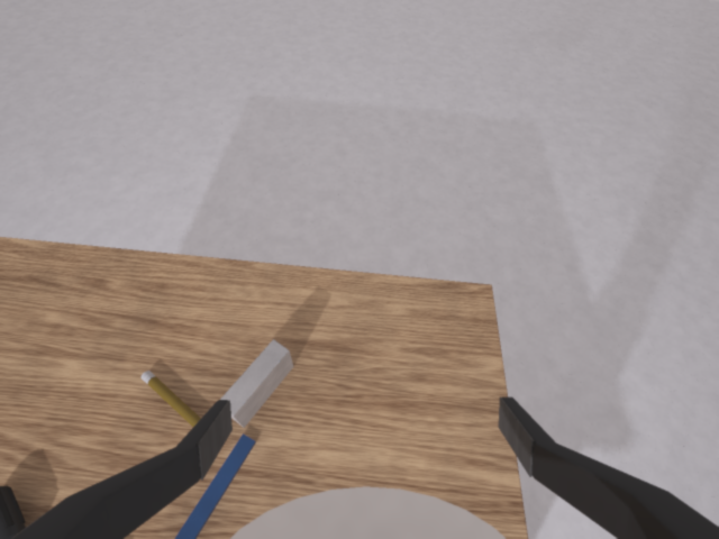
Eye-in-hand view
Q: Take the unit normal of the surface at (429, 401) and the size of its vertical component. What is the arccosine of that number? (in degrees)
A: 0
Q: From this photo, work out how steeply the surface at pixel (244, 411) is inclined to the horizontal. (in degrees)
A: 89
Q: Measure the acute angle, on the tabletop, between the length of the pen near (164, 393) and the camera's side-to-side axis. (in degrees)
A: 36
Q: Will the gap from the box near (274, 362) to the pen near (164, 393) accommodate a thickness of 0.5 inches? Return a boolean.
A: True
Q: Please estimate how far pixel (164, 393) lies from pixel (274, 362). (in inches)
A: 4.6
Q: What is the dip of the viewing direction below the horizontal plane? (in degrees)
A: 55
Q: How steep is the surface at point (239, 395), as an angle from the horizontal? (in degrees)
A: 1
